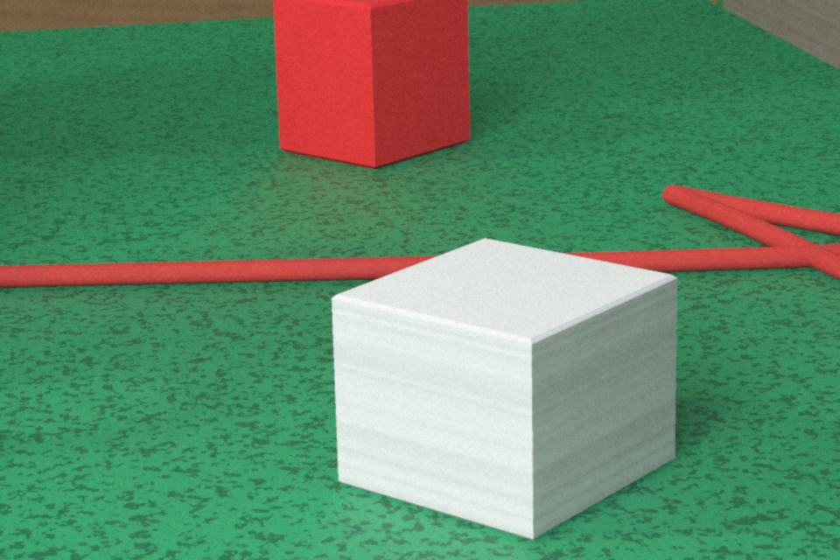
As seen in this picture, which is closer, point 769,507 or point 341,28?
point 769,507

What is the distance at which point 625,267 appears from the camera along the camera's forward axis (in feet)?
1.206

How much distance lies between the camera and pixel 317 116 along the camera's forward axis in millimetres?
589

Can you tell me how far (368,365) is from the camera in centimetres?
35.5

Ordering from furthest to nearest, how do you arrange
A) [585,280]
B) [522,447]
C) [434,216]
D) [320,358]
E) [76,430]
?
[434,216] > [320,358] > [76,430] > [585,280] > [522,447]

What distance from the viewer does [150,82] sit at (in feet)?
2.303

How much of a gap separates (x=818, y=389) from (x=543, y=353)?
0.303 ft

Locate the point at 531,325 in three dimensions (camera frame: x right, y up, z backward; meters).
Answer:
(0.018, -0.007, -0.338)

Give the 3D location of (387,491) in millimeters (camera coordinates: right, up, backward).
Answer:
(-6, -36, -359)

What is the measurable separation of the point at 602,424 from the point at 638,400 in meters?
0.011

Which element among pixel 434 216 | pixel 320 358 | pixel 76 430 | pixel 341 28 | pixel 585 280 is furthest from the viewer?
pixel 341 28

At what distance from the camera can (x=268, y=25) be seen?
799mm

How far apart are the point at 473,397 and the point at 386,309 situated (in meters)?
0.022

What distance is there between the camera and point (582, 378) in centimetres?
34.5

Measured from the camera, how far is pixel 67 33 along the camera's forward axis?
2.602 feet

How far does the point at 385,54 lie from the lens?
0.574m

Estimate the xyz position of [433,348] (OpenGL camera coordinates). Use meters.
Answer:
(0.002, -0.011, -0.345)

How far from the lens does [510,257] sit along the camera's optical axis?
37.5cm

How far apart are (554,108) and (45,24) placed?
36.82 inches

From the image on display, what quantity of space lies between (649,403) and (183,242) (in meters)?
0.184

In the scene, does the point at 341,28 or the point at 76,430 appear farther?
the point at 341,28

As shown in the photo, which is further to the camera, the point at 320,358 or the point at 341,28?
the point at 341,28

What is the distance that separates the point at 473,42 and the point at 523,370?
0.435m
